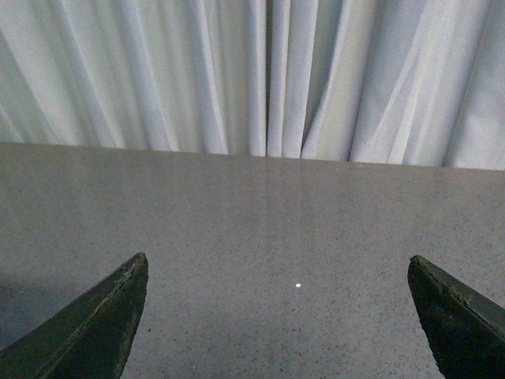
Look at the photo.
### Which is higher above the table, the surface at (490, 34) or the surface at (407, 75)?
The one that's higher is the surface at (490, 34).

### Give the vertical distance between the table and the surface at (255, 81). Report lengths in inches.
Measured up from the table, the surface at (255, 81) is at 6.4 in.

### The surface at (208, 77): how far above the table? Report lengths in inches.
The surface at (208, 77) is 6.7 in above the table.

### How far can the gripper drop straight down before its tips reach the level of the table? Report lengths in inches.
The fingertips are 9.2 in off the table.

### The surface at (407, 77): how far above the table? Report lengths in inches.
Relative to the table, the height of the surface at (407, 77) is 7.1 in.

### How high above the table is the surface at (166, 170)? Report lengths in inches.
Relative to the table, the height of the surface at (166, 170) is 0.0 in.

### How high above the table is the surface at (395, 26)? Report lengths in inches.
The surface at (395, 26) is 10.1 in above the table.

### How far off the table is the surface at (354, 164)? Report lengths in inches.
Measured up from the table, the surface at (354, 164) is at 0.0 in.

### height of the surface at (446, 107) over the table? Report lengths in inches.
The surface at (446, 107) is 4.7 in above the table.

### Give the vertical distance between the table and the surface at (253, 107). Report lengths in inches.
Measured up from the table, the surface at (253, 107) is at 4.3 in.

